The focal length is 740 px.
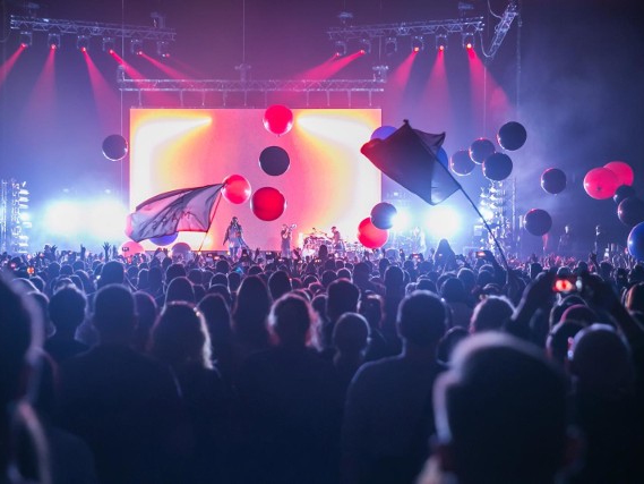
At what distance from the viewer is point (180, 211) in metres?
12.2

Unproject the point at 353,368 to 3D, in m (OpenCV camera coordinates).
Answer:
(0.19, 0.78, 4.58)

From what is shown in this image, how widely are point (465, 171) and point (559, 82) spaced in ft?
26.1

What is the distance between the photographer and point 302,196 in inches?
1073

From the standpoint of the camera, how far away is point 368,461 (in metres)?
3.41

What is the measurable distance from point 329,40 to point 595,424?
25.4 m

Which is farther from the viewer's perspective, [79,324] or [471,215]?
[471,215]

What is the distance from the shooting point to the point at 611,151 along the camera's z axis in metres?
20.0

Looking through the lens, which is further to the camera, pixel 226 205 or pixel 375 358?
pixel 226 205

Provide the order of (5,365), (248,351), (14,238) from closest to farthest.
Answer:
1. (5,365)
2. (248,351)
3. (14,238)

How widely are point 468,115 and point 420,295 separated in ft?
81.0

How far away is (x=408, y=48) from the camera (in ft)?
90.1

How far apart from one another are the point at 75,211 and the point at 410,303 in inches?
1006

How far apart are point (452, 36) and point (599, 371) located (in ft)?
83.4

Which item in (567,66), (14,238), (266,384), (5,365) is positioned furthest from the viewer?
(14,238)

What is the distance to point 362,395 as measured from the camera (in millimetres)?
3424

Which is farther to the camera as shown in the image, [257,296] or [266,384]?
[257,296]

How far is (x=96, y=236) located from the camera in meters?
27.2

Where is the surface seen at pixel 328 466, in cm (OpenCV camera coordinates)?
(4, 120, 397)

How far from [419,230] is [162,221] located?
14277 millimetres

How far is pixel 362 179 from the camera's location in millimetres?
27064

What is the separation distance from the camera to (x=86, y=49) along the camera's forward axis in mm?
26275

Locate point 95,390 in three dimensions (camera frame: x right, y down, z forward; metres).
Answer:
(-1.03, 0.68, 3.40)
